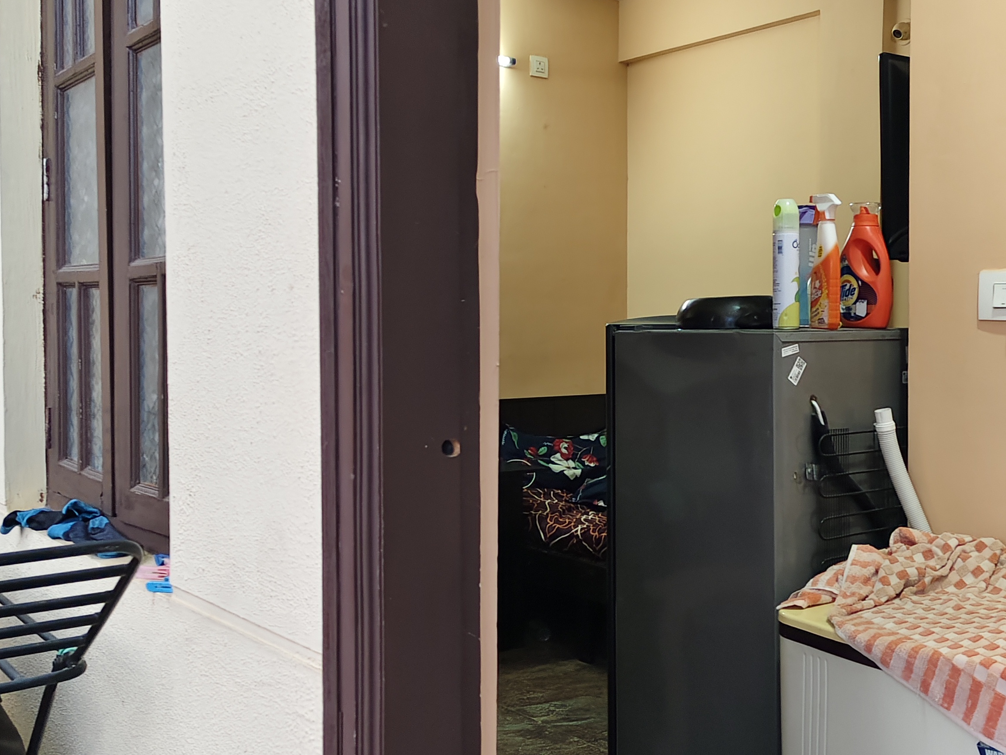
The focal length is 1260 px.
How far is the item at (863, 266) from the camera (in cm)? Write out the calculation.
Edge pixels: (866, 204), (866, 327)
Real span: about 24.9 cm
Span in pixels = 327 - 204 = 123 px
Distance from the camera = focal length * real span / span in pixels = 1260 * 24.9 / 123 = 255.1 cm
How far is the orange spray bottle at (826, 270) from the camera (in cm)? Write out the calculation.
Edge pixels: (825, 194), (825, 328)
Real span: about 25.7 cm
Span in pixels = 328 - 194 = 134 px
Distance from the camera = focal length * real span / span in pixels = 1260 * 25.7 / 134 = 241.7 cm
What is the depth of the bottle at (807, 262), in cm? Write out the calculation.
Edge pixels: (808, 201), (806, 326)
Real span: about 24.5 cm
Span in pixels = sqrt((808 - 806)^2 + (326 - 201)^2) = 125 px
Distance from the camera = focal length * real span / span in pixels = 1260 * 24.5 / 125 = 247.0 cm
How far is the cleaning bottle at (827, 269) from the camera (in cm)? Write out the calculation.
Edge pixels: (825, 193), (825, 327)
Real span: about 25.8 cm
Span in pixels = 327 - 193 = 134 px
Distance from the camera = focal length * real span / span in pixels = 1260 * 25.8 / 134 = 242.6 cm
